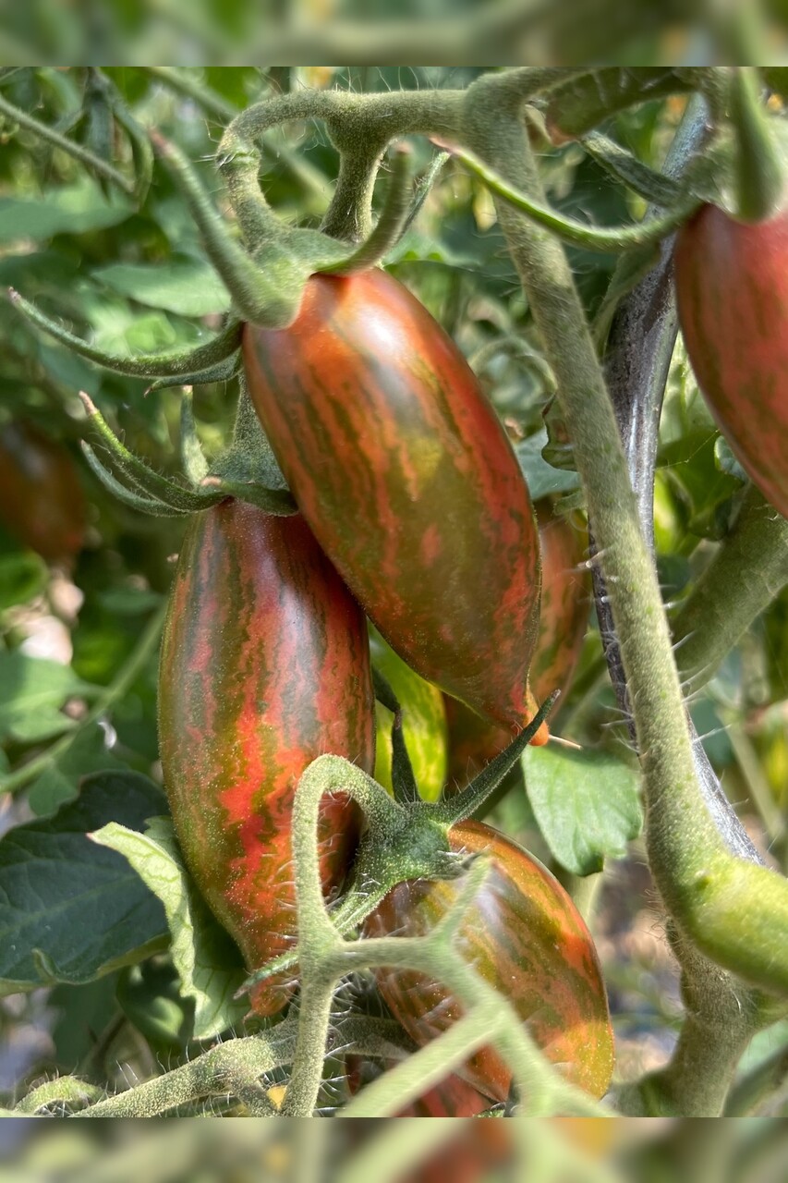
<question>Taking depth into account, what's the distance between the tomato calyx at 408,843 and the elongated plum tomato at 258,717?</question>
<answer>0.029 m</answer>
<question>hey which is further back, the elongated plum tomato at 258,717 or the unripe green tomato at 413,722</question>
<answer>The unripe green tomato</answer>
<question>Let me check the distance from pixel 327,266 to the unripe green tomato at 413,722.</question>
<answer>0.083 m</answer>
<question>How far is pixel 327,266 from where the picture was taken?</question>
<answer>0.203 m</answer>
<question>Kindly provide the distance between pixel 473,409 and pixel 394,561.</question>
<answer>0.022 m</answer>
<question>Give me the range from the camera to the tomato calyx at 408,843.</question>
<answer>0.228 m</answer>
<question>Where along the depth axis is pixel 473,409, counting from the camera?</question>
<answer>0.210 m</answer>
